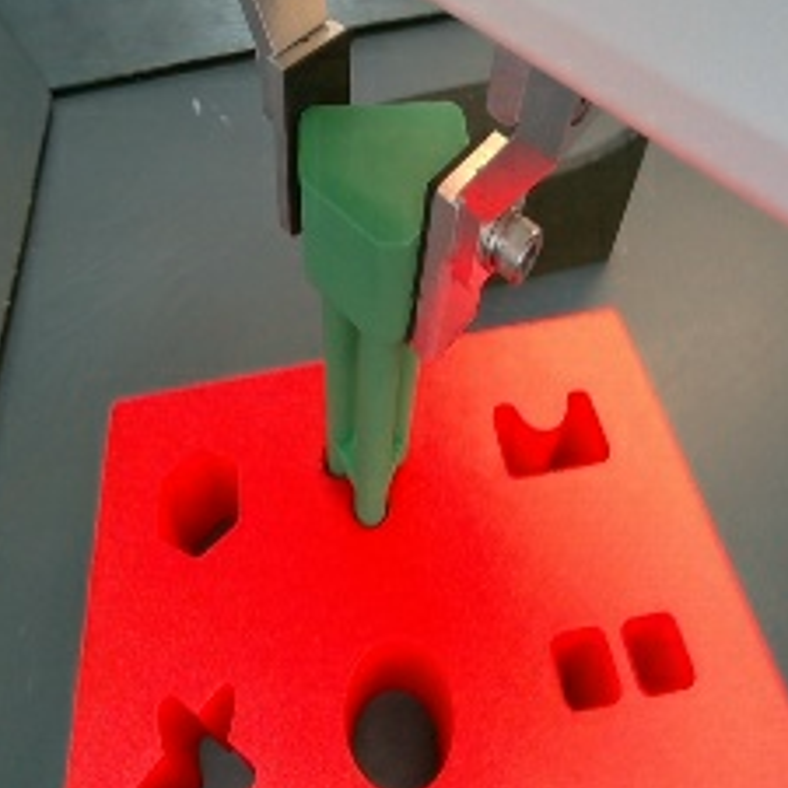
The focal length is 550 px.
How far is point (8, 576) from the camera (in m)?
0.267
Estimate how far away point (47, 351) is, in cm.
33.2
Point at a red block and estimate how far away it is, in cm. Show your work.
Location: (548, 572)
Edges: (96, 563), (730, 563)
Size in pixels = 730 - 96 = 634 px
True size ≈ 23.3 cm
Depth = focal length · true size / size in pixels = 550 · 23.3 / 634 = 20.2 cm
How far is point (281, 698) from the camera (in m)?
0.184
